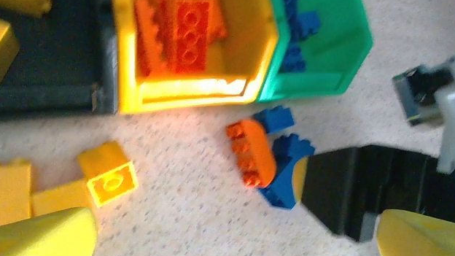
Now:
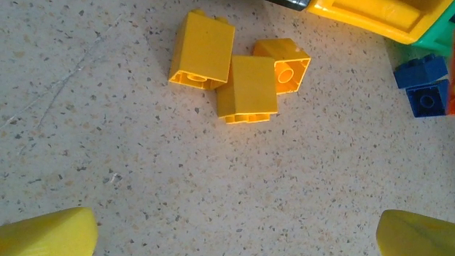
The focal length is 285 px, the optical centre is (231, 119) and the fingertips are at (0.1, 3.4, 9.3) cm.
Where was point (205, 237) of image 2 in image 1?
out of view
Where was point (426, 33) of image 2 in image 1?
[260, 91]
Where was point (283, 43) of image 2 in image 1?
[103, 151]
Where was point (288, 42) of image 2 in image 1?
[109, 149]
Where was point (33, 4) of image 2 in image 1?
out of view
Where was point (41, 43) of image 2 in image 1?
out of view
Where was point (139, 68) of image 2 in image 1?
out of view
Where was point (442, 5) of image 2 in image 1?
[263, 66]
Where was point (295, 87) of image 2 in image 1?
[132, 186]
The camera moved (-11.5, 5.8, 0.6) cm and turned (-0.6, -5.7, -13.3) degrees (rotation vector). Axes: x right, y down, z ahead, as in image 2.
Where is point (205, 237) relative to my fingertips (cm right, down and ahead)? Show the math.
Match in image 1: out of view, so can't triangulate
Depth by eye ≈ 19.7 cm
Right of the camera = (x - centre x) · depth / focal length = (205 - 231) · 19.7 / 285 = -1.8 cm
Down from the camera = (y - centre y) · depth / focal length = (237 - 119) · 19.7 / 285 = 8.2 cm
Offset = (right, down, depth) - fingertips = (-1.8, 8.2, 19.7) - (0.1, 3.4, 9.3) = (-1.9, 4.8, 10.4) cm
Between the fingers? no
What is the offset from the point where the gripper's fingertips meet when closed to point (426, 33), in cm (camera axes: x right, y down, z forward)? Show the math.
Match in image 1: (260, 91)
Lens distortion: small
With the camera's turn undone = (260, 91) rotated by (0.6, 5.7, 13.3) degrees = (295, 98)
Parallax in x = 295 - 426 = -131 px
Pixels from centre = 295 - 231 = 64 px
Depth = (focal length · move right - pixels from centre · move ahead) / parallax = (285 · (-11.5) - 64 · 0.6) / (-131) = (-3277.5 - 38.4) / (-131) = -3315.9 / (-131) = 25.3 cm
Right of the camera ≈ 17.5 cm
Down from the camera ≈ -7.7 cm
Offset = (right, down, depth) - fingertips = (17.5, -7.7, 25.3) - (0.1, 3.4, 9.3) = (17.4, -11.1, 16.0) cm
Between the fingers? no
